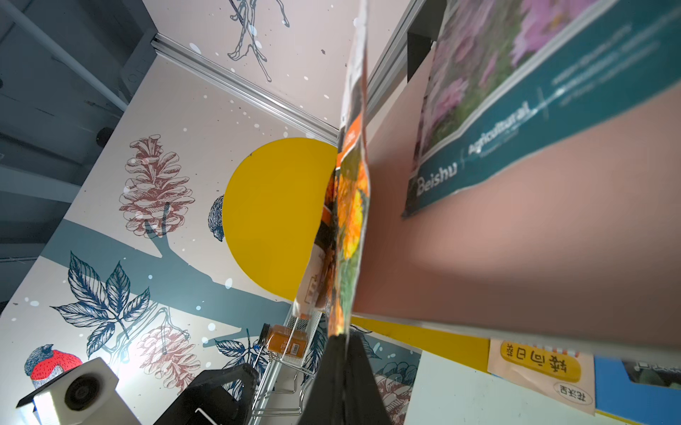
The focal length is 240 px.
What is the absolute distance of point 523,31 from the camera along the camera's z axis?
0.074m

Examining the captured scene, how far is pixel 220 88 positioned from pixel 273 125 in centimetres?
16.5

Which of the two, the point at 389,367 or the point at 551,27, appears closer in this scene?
the point at 551,27

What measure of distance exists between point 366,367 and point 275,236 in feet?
0.742

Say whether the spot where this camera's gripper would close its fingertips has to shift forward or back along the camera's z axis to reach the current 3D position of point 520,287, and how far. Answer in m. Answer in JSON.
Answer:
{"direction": "back", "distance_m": 0.039}

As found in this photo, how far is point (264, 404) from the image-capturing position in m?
0.576

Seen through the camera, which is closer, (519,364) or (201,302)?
(519,364)

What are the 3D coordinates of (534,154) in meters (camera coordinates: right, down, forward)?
(0.052, -0.014, 0.064)

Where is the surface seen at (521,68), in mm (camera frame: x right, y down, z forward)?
(53, -39, 70)

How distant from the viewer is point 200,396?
0.728 feet

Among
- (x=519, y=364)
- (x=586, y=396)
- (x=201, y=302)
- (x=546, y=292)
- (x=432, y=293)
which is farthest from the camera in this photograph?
(x=201, y=302)

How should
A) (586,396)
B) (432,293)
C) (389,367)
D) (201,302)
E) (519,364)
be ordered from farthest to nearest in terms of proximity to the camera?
(389,367) > (201,302) > (519,364) > (586,396) > (432,293)

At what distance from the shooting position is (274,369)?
58.8 cm

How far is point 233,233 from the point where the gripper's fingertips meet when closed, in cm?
21.1

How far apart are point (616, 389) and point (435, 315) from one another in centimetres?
27.7

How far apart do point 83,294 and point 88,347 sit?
11.0 cm

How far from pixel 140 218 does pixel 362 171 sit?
71.2cm

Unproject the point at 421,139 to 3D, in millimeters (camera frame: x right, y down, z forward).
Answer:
(43, -36, 130)

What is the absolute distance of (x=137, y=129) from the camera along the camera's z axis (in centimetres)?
60.2

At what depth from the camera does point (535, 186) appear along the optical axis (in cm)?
6.1

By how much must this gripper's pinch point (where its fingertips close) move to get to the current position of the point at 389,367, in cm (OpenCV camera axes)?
(13.9, 37.7, 59.9)

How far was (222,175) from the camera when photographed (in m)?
0.642

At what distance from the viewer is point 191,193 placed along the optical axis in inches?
24.45

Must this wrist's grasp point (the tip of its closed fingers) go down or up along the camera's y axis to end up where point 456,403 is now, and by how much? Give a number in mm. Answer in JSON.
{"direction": "down", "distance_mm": 331}

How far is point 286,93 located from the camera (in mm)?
634

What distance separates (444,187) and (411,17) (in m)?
0.304

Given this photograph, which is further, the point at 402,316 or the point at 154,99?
the point at 154,99
